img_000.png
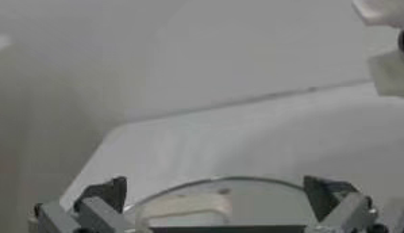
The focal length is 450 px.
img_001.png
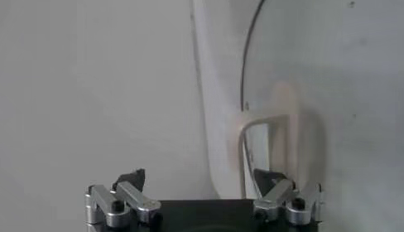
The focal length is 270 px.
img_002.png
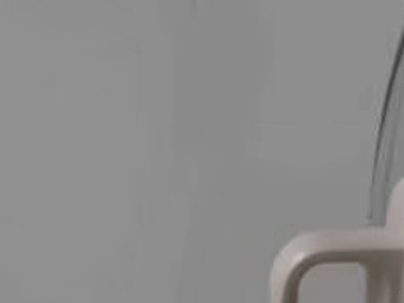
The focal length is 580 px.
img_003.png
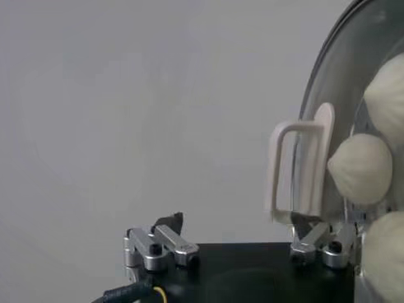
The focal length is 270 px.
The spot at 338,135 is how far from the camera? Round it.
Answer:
34 cm.
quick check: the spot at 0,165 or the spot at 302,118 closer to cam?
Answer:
The spot at 302,118.
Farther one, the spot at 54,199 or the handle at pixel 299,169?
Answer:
The spot at 54,199.
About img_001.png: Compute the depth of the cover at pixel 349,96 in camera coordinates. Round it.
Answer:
17 cm.
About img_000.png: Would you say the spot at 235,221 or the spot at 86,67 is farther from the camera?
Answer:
The spot at 86,67.
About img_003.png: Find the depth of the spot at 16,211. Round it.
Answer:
61 cm.
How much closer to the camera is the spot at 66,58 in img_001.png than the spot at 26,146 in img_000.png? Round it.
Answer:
35 cm.
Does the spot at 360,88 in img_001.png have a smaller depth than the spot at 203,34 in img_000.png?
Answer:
Yes.
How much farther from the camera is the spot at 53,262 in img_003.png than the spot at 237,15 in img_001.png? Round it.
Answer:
30 cm.
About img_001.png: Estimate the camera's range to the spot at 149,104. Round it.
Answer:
56 cm.
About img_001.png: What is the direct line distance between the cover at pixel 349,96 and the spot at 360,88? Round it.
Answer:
1 cm.
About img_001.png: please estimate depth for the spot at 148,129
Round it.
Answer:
57 cm.
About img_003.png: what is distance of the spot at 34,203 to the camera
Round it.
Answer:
61 cm.
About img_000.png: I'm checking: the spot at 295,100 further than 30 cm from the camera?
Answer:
Yes.
